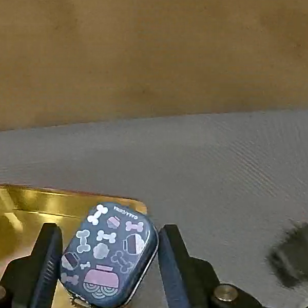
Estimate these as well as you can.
The tin @ (109, 255) is roughly 3.1 centimetres across.
The tin @ (109, 255) lies at roughly 11.1 centimetres from the camera.
